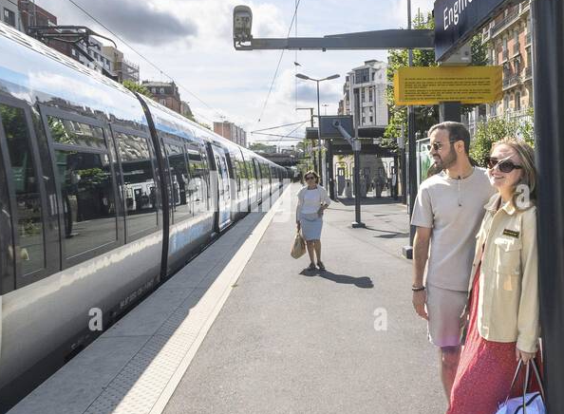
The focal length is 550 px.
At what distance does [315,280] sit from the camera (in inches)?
346

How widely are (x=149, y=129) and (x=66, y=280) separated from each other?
4.40 m

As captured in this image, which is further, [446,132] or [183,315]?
[183,315]

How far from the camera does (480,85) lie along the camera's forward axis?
7.02 metres

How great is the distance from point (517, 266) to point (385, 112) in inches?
1321

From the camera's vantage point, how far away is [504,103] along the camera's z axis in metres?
46.5

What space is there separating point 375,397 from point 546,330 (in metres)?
1.86

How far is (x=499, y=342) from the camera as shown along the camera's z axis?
9.17ft

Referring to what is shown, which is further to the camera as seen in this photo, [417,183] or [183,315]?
[417,183]

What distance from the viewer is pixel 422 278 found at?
342 cm

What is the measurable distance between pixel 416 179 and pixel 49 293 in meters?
10.4

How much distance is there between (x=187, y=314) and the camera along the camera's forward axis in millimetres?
6475

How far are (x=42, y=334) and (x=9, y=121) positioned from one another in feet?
5.87

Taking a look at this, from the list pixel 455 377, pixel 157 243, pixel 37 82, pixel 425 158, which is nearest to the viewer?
pixel 455 377

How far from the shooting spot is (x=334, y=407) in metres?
4.01

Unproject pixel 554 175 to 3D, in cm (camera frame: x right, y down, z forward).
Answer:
(125, -14, 265)

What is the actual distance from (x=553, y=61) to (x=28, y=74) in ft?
13.3

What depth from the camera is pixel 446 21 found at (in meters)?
4.70

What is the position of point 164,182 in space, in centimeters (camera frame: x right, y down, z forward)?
(-200, -38, 908)

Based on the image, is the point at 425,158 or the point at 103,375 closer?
the point at 103,375

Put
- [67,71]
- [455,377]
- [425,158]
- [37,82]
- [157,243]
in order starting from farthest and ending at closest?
[425,158]
[157,243]
[67,71]
[37,82]
[455,377]

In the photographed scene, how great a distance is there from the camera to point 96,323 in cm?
581

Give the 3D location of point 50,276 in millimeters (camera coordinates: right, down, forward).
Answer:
(-1995, 606, 4505)
